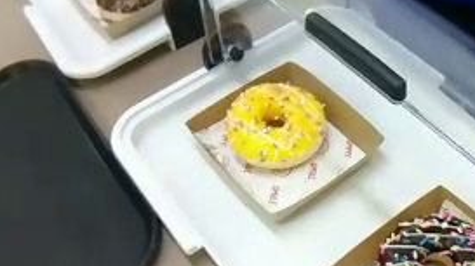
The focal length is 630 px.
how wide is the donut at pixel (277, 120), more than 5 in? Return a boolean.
False
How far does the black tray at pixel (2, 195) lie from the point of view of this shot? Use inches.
Close to 23.1 in.
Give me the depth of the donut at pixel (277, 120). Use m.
Close to 0.593 m.
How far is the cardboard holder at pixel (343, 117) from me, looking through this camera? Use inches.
That's 23.6 in.
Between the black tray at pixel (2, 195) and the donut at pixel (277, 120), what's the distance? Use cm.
Looks like 29.3 cm.
